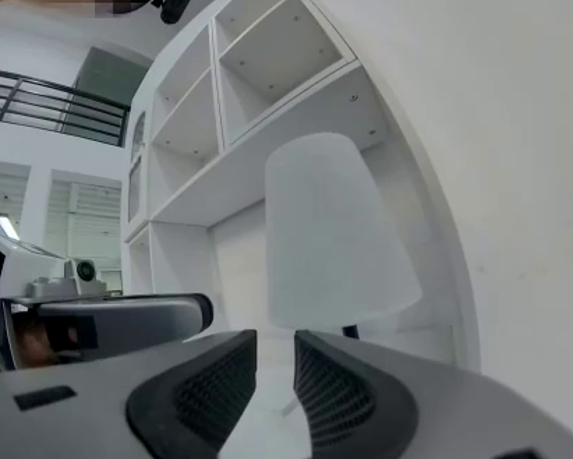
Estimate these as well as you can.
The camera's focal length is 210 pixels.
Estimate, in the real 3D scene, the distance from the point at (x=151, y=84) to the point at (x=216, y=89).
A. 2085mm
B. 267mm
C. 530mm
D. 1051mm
A
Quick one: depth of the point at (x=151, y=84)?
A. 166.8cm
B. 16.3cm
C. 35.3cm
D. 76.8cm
A
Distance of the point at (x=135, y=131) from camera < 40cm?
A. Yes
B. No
B
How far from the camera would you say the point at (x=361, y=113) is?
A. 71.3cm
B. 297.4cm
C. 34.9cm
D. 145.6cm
C
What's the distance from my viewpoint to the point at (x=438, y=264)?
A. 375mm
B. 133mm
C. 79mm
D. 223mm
A
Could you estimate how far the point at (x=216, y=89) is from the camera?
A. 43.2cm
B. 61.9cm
A
